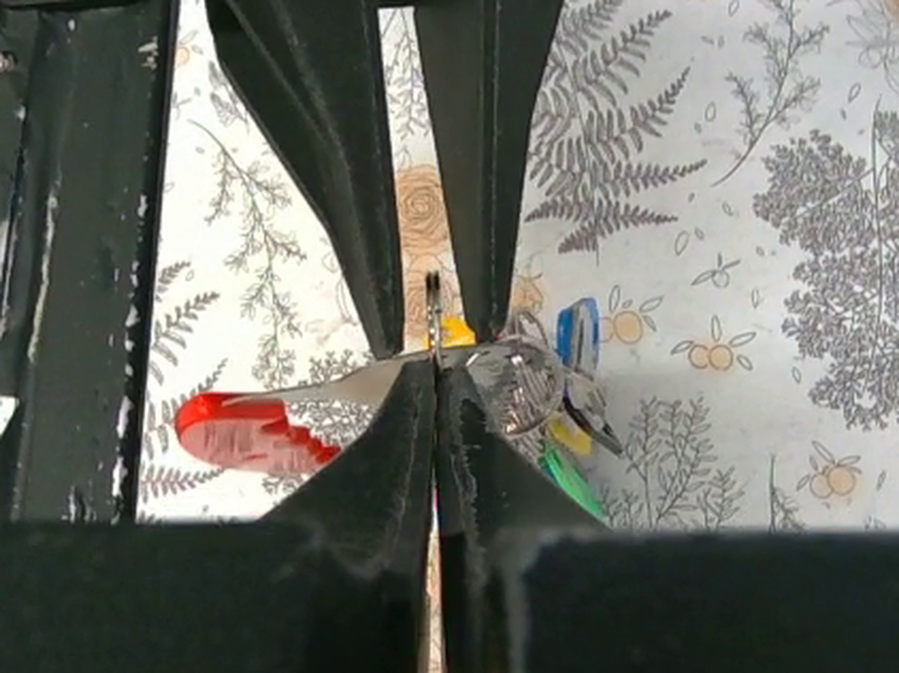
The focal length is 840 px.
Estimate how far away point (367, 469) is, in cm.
9.5
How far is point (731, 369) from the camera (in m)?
0.318
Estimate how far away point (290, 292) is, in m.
0.346
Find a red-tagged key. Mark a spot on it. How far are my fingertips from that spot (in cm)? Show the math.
Where the fingertips would meet: pixel (438, 386), depth ~ 14.9 cm
Red-tagged key: pixel (248, 433), depth ~ 17.9 cm
Ahead = object depth - fingertip depth = 17.9 - 14.9 = 3.0 cm
Right of the fingertips ~ -4.1 cm
Down from the fingertips ~ 1.4 cm
Distance = sqrt(ahead**2 + right**2 + down**2) = sqrt(3.0**2 + (-4.1)**2 + 1.4**2) = 5.3 cm
